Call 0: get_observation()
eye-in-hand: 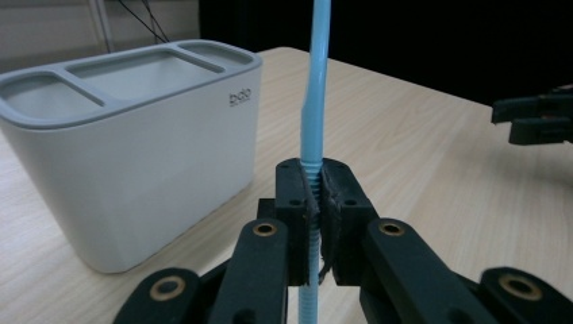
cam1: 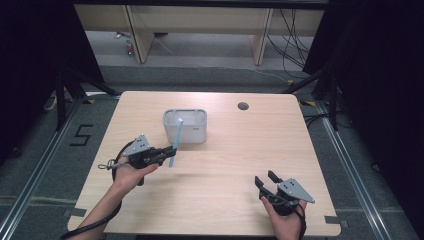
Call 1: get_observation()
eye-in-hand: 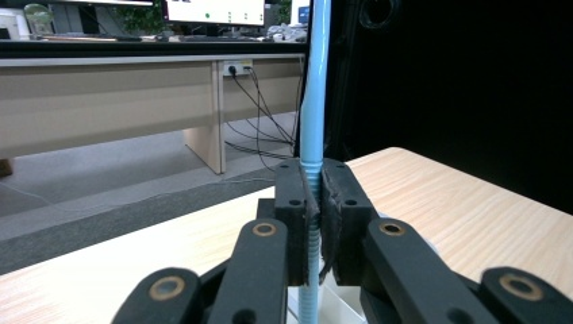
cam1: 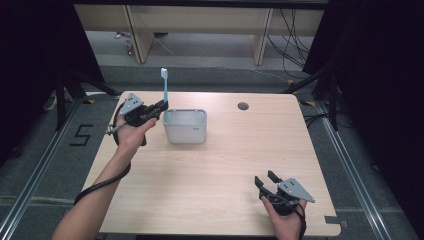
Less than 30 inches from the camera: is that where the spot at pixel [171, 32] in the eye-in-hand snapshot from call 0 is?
No
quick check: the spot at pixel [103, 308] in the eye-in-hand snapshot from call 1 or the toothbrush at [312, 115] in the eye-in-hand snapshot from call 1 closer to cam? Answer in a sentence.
The nearer to the camera, of the spot at pixel [103, 308] in the eye-in-hand snapshot from call 1 and the toothbrush at [312, 115] in the eye-in-hand snapshot from call 1, is the toothbrush at [312, 115] in the eye-in-hand snapshot from call 1.
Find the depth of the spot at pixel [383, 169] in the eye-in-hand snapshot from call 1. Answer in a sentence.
Relative to the camera, the spot at pixel [383, 169] in the eye-in-hand snapshot from call 1 sits at a depth of 21 inches.
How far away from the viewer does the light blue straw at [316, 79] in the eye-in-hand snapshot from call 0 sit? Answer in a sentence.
The distance between the lens and the light blue straw at [316, 79] in the eye-in-hand snapshot from call 0 is 4 inches.
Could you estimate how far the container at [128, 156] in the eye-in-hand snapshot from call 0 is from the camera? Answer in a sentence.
The z-distance from the camera to the container at [128, 156] in the eye-in-hand snapshot from call 0 is 6 inches.
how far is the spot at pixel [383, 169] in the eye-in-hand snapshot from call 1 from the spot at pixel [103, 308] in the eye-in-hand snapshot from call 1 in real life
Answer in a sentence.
A straight line from the spot at pixel [103, 308] in the eye-in-hand snapshot from call 1 to the spot at pixel [383, 169] in the eye-in-hand snapshot from call 1 would be 18 inches long.
